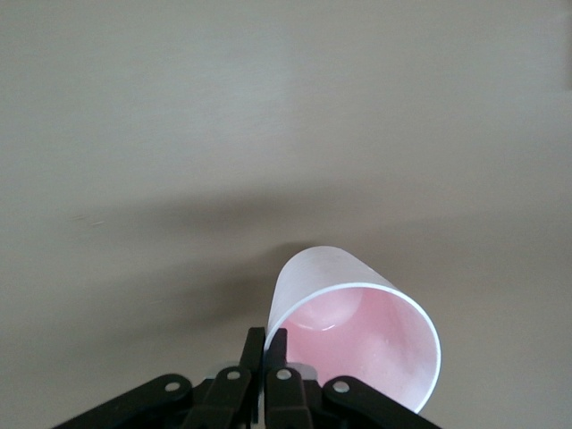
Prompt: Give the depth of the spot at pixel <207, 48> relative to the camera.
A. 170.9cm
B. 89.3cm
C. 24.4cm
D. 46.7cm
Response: C. 24.4cm

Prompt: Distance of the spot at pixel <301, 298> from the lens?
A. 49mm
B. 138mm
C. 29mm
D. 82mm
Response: B. 138mm

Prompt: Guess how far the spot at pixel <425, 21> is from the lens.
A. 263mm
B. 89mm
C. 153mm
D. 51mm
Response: A. 263mm

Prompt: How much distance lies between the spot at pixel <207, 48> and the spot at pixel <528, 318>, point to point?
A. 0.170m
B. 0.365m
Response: B. 0.365m

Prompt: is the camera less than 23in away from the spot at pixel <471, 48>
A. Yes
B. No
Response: A. Yes

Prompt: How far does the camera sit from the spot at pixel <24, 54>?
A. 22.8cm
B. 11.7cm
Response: A. 22.8cm

